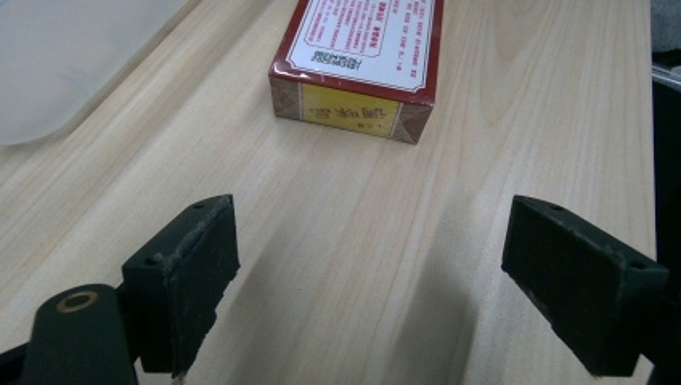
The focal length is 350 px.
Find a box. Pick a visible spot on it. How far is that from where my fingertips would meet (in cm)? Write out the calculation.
Where the fingertips would meet: pixel (370, 215), depth ~ 11.4 cm
Box: pixel (354, 69), depth ~ 12.5 cm
Ahead = object depth - fingertip depth = 12.5 - 11.4 = 1.1 cm
Right of the fingertips ~ -0.5 cm
Down from the fingertips ~ -5.2 cm
Total distance = sqrt(ahead**2 + right**2 + down**2) = sqrt(1.1**2 + (-0.5)**2 + (-5.2)**2) = 5.3 cm
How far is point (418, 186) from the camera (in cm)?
13.1
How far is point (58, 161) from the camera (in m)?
0.13
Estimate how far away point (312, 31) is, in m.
0.13
